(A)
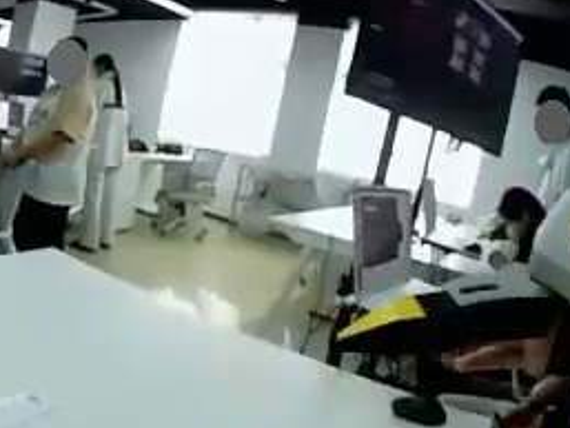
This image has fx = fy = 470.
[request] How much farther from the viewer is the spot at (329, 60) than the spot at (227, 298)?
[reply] 1.81 meters.
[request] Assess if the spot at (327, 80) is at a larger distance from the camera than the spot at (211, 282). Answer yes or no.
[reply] Yes.
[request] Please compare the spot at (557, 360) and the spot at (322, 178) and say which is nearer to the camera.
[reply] The spot at (557, 360).
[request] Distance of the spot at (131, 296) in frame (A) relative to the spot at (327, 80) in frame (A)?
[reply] 4.53 meters.
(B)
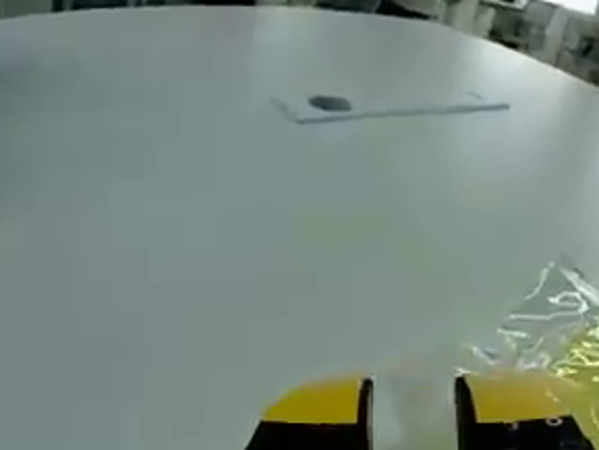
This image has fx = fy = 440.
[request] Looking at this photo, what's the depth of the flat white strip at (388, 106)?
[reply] 0.42 meters.
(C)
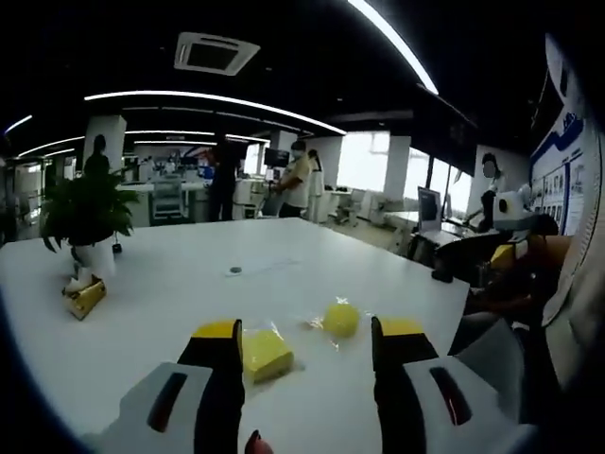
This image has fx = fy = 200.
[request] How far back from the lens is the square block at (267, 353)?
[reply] 0.27 meters.
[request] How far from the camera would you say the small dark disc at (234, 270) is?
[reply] 0.60 meters.
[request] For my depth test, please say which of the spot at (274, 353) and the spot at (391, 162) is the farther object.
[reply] The spot at (391, 162).
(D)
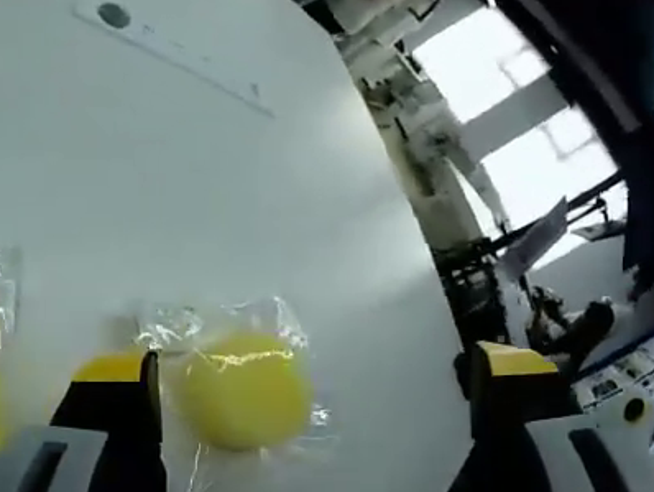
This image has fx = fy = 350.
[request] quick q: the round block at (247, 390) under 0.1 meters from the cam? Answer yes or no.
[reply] No.
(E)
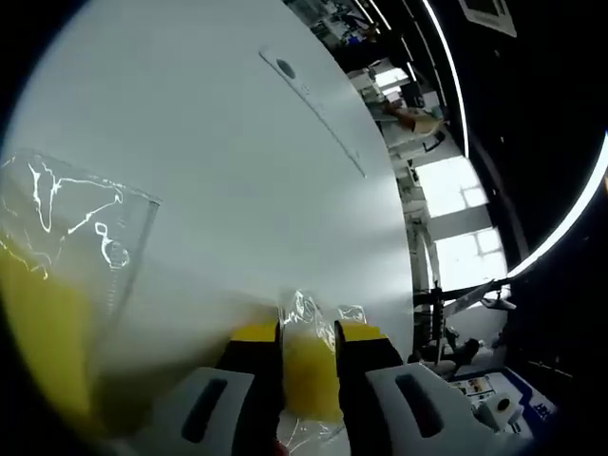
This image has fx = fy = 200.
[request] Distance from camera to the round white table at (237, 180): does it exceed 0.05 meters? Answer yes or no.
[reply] Yes.
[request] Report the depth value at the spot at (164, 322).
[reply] 0.07 meters.
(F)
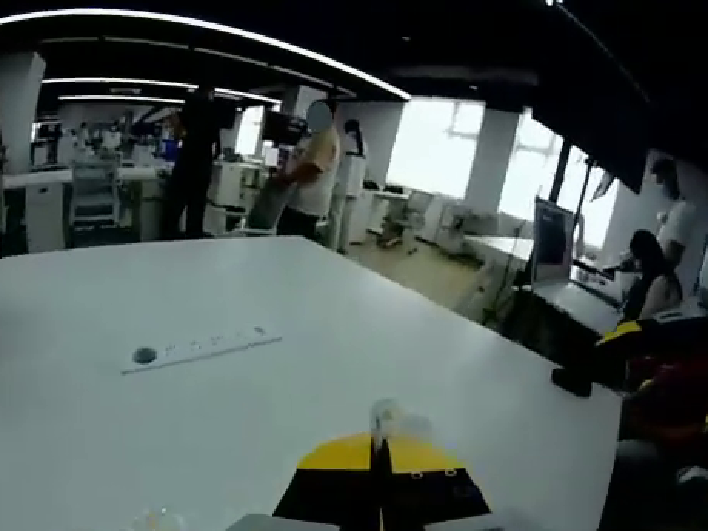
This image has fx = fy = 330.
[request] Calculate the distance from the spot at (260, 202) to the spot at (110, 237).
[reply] 1.69 meters.
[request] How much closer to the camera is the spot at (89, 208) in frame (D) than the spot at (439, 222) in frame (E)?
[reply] 3.97 meters.
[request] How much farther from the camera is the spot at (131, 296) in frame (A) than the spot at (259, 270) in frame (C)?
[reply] 0.42 meters.
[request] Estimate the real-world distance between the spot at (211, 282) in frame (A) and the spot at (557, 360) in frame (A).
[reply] 3.50 meters.
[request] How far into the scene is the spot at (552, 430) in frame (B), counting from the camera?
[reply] 0.07 meters.
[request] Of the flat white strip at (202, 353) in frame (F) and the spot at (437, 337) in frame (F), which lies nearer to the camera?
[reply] The flat white strip at (202, 353) in frame (F).
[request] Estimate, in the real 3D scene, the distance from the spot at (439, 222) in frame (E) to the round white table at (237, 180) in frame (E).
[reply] 5.18 meters.
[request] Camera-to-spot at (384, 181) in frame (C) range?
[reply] 5.02 meters.
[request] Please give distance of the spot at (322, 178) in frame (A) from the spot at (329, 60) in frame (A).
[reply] 1.40 meters.
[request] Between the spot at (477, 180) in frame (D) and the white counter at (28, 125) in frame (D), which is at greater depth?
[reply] The spot at (477, 180) in frame (D).
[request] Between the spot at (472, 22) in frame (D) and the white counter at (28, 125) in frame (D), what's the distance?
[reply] 6.14 meters.
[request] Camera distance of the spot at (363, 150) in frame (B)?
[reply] 0.33 meters.
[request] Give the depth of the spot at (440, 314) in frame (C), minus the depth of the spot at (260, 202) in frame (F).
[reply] -1.86 meters.
